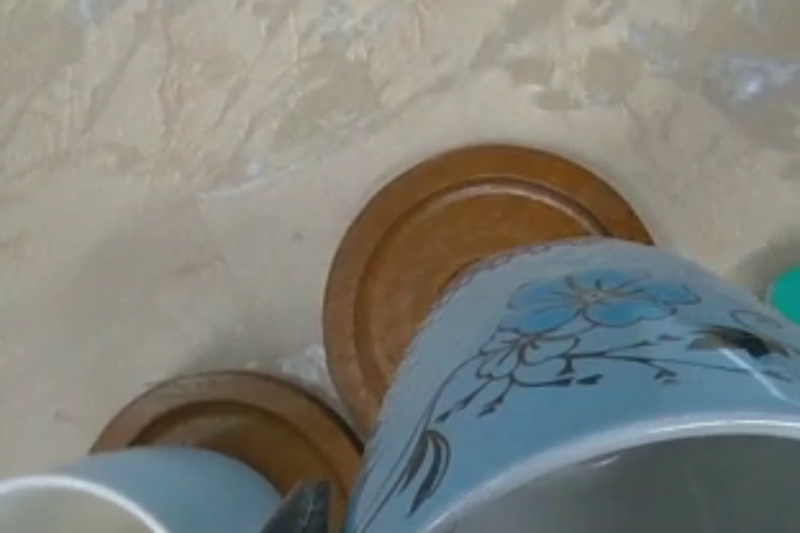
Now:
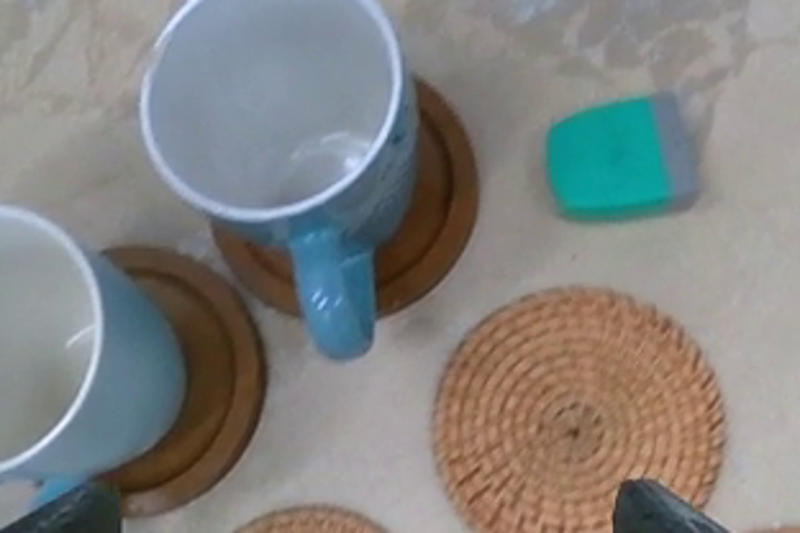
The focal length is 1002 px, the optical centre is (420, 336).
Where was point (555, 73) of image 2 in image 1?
[782, 176]
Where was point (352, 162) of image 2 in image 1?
hidden
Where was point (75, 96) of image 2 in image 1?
[148, 151]
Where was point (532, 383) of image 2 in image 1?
out of view
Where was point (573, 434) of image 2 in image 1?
out of view
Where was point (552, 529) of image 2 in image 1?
out of view
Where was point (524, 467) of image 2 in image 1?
out of view
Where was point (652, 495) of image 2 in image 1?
on the gripper
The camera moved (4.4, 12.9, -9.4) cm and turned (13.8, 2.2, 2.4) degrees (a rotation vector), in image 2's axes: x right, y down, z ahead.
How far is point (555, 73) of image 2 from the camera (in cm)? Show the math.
Match in image 1: (782, 176)
Lens distortion: small
Without the rotation = (782, 176) rotated by (-13.8, -2.2, -2.4) degrees = (734, 405)
Shift in y = 405 - 73 = 332 px
Pixels from centre = 405 - 336 = 69 px
Depth = (focal length × move down - pixels from centre × move ahead) / shift = (1002 × 12.9 - 69 × (-9.4)) / 332 = (12925.8 - (-648.6)) / 332 = 13574.4 / 332 = 40.9 cm
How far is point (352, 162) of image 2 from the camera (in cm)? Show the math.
Match in image 1: hidden, so can't triangulate
Depth ≈ 39.7 cm
